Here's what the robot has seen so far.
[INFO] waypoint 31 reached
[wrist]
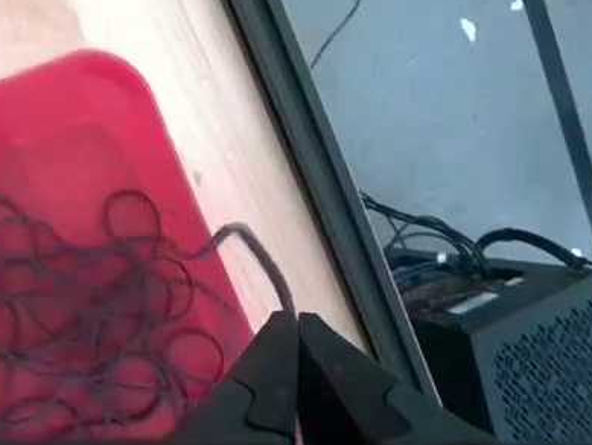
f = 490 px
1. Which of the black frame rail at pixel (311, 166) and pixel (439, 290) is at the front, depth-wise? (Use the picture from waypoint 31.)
The black frame rail at pixel (311, 166)
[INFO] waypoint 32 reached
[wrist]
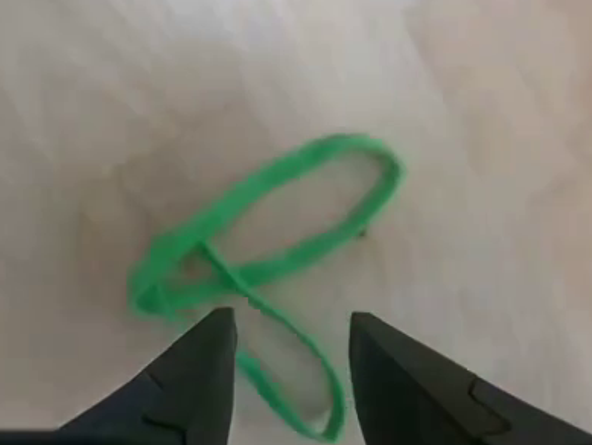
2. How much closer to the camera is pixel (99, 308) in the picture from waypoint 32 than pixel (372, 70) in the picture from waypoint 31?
110.0cm
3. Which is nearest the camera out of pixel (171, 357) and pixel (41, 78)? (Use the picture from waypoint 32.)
Pixel (171, 357)
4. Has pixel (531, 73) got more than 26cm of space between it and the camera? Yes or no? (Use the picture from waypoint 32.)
No
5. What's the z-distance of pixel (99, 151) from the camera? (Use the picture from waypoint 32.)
12.5cm
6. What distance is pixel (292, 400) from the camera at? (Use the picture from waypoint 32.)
14.7cm
